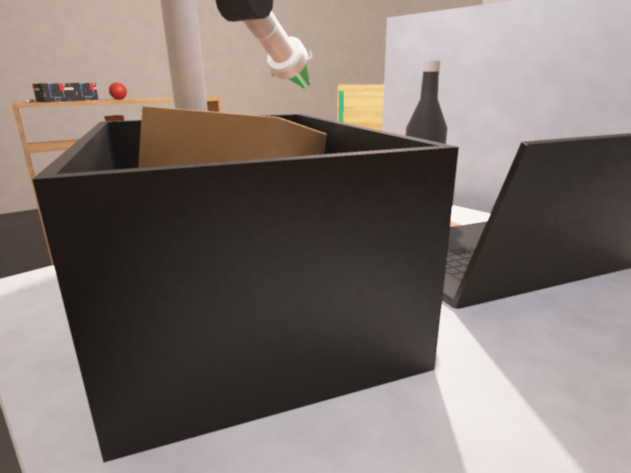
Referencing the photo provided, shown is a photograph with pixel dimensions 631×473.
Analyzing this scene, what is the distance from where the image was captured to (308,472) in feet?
1.022

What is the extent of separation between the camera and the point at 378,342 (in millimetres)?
379

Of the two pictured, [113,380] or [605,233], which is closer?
[113,380]

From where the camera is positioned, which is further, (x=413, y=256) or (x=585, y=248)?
(x=585, y=248)

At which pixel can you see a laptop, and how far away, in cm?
[547, 222], 47.9 cm

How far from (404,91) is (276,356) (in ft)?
2.994

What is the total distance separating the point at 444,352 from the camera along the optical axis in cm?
44.6

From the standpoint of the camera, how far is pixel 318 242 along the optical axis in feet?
1.061

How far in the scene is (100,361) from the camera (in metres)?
0.293

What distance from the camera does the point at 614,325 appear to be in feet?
1.613

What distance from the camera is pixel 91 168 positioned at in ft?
1.277

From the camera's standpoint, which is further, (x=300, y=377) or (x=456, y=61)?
(x=456, y=61)

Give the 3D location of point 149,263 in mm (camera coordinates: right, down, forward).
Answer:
(-112, 18, 283)

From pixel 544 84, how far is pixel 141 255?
0.866m

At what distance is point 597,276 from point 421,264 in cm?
40.0

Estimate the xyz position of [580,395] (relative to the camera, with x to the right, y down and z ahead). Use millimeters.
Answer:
(243, 146, 384)

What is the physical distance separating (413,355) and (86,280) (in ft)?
0.943

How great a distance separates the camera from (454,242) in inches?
27.92
